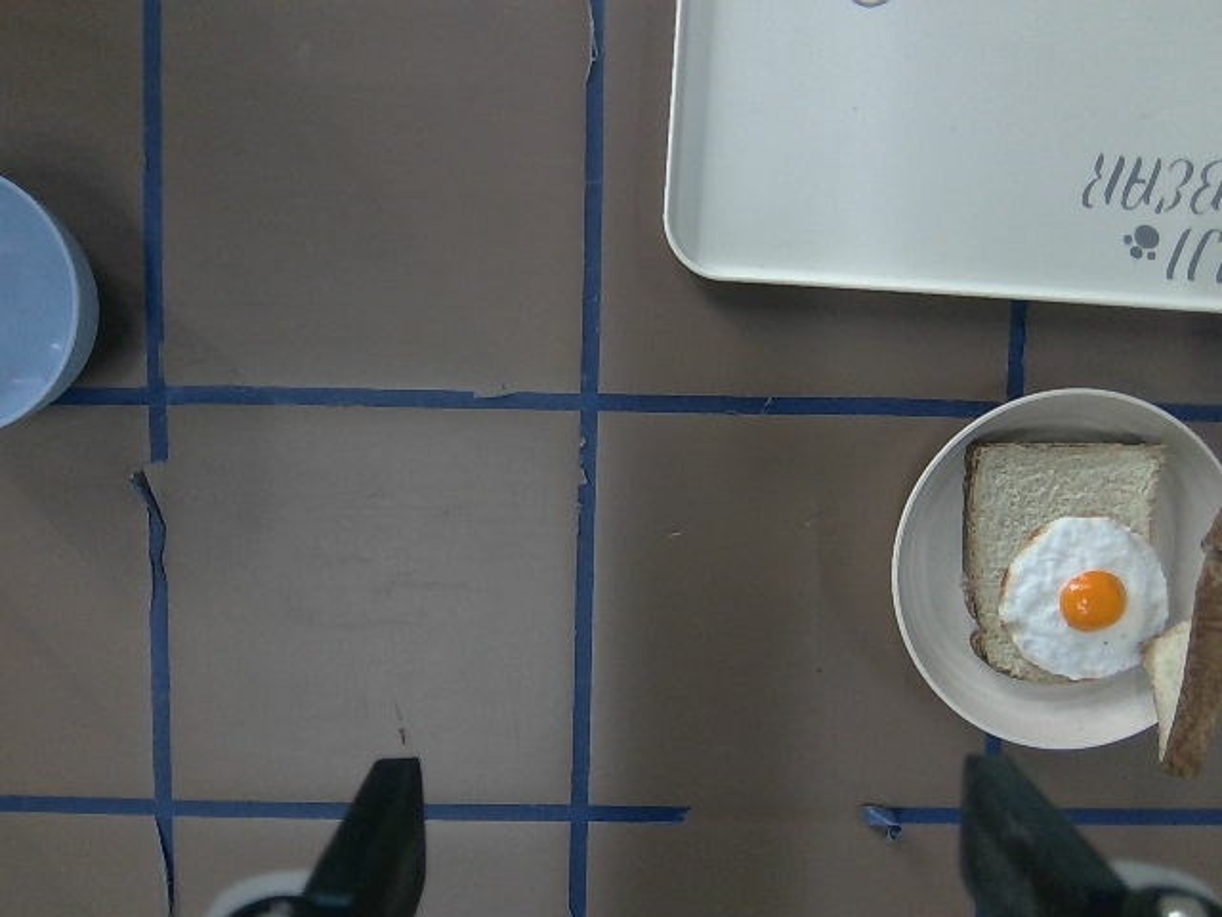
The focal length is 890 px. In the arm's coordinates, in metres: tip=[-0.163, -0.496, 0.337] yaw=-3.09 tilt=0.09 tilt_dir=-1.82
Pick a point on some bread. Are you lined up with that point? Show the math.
Bread: at (1020, 486)
Spot straight below the gripper: (628, 546)
Offset right in the picture ≈ 0.213 m
Offset up in the picture ≈ 0.030 m
Picture right, in the arm's axes = (cos(yaw), sin(yaw)) = (cos(-3.09), sin(-3.09)) = (-0.999, -0.052)
Picture up, in the arm's axes = (-sin(yaw), cos(yaw)) = (0.052, -0.999)
Move = offset right × picture right + offset up × picture up = 0.213 × (-0.999, -0.052) + 0.030 × (0.052, -0.999) = (-0.211, -0.041) m
Goal = tip + move = (-0.163, -0.496) + (-0.211, -0.041) = (-0.374, -0.537) m
Length of the move = √((-0.211)² + (-0.041)²) = 0.215 m
Lined up (within 0.02 m)? 0.215 ≥ 0.02, so no
